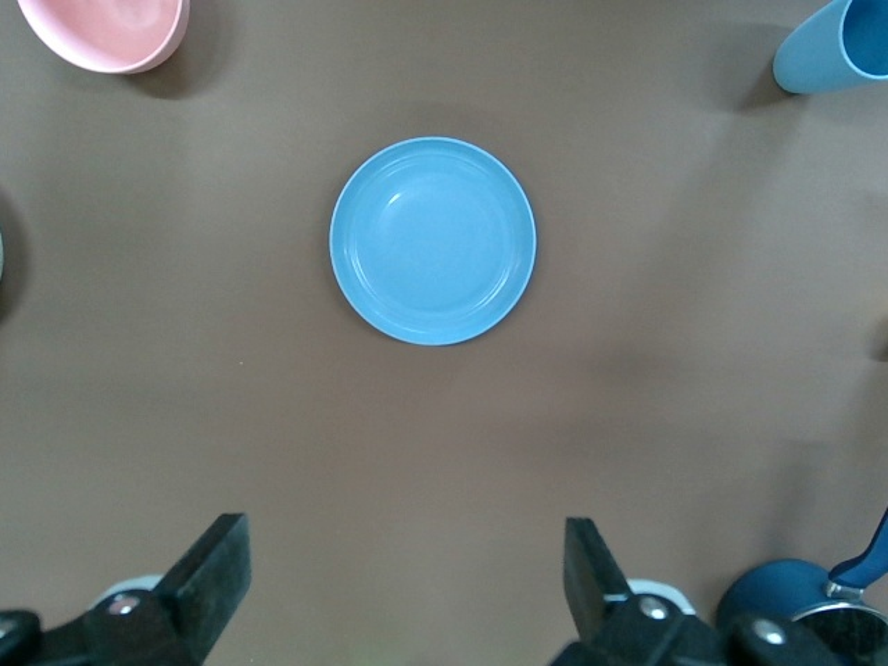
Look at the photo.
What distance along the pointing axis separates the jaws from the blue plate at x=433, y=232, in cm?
Approximately 38.5 centimeters.
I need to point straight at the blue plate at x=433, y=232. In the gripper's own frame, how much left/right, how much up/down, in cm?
0.1 centimeters to the right, then 11.8 centimeters up.
